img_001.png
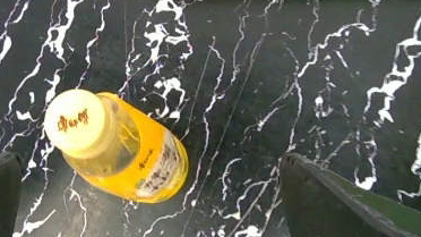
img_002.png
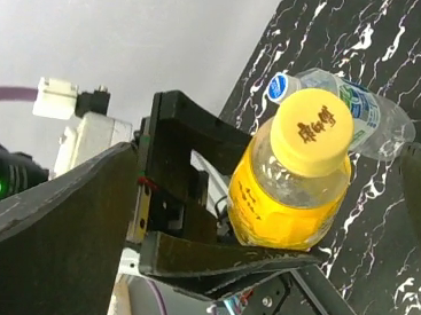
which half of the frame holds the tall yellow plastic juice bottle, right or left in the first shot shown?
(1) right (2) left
2
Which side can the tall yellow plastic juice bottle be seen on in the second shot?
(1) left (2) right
2
